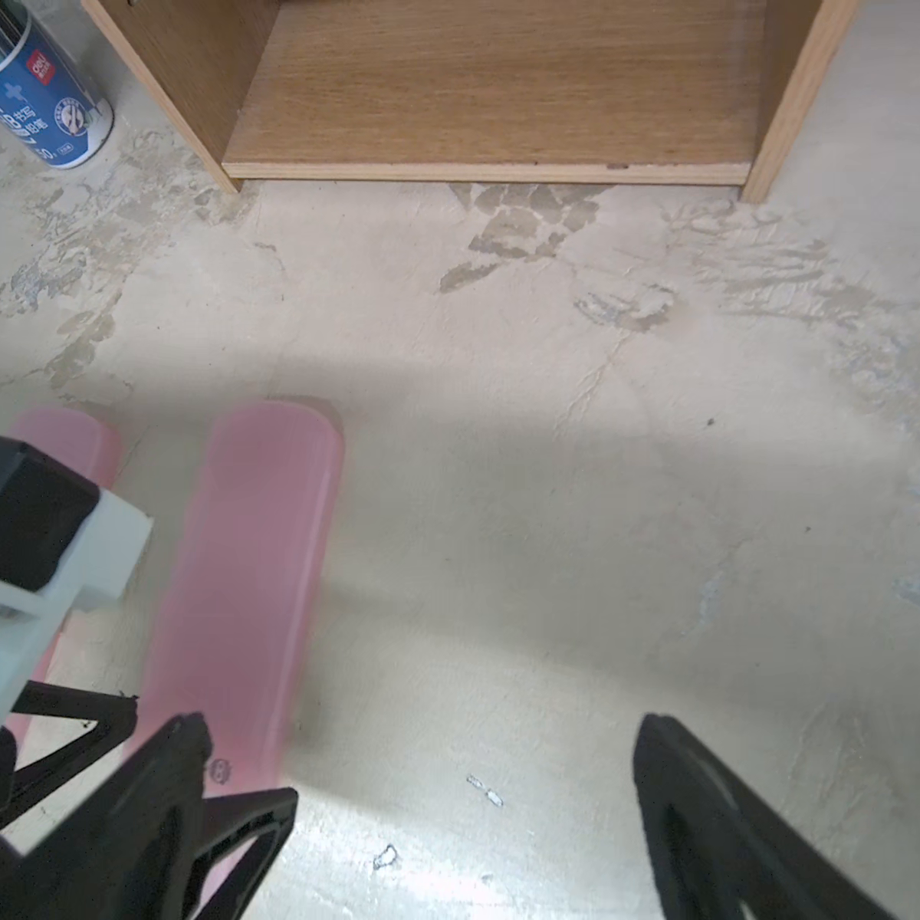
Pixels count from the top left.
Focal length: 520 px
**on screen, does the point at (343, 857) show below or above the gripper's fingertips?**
The point at (343, 857) appears below the gripper's fingertips in the photo.

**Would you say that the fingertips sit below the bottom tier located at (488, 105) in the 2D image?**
Yes.

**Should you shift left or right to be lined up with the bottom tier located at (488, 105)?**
I'd say right.

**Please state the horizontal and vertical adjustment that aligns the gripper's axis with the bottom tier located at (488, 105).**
Move 3.6 cm to the right and 12.4 cm up.

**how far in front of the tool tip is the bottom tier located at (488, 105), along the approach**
Roughly 28.4 cm.

